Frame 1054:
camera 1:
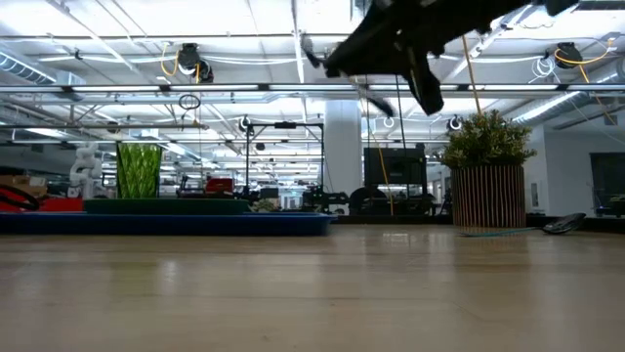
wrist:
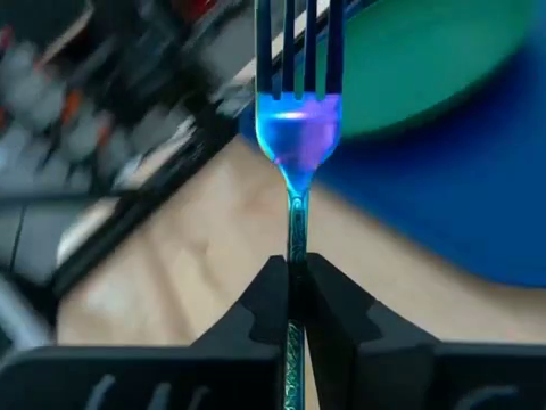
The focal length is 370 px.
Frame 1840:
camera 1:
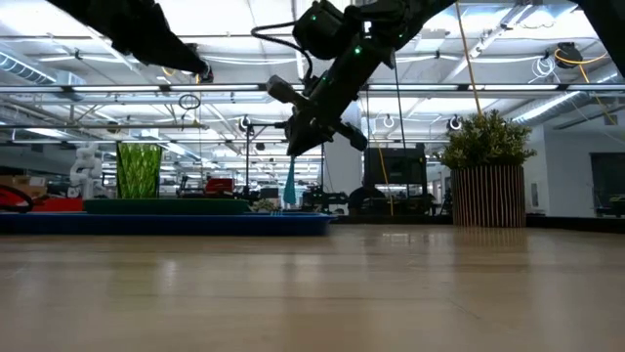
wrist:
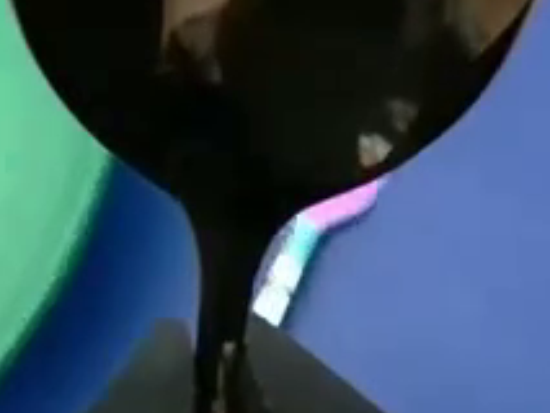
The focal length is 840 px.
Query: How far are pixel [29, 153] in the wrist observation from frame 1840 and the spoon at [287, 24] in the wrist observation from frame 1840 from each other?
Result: 0.190 m.
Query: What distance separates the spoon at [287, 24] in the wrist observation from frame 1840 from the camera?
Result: 0.078 m.
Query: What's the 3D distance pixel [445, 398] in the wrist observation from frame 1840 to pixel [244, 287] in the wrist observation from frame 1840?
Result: 0.132 m.
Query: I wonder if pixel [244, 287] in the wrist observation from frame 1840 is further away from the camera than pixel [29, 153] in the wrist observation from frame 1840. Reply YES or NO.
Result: NO.
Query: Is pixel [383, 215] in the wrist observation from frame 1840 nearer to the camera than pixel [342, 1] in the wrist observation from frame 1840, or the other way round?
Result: Pixel [342, 1] in the wrist observation from frame 1840.
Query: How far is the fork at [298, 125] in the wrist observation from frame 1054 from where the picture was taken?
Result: 0.100 m.
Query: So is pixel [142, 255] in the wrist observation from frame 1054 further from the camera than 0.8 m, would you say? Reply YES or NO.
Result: NO.
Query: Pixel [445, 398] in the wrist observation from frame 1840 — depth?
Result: 0.211 m.
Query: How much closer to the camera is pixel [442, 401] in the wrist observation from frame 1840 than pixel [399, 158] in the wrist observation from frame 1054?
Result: 0.128 m.
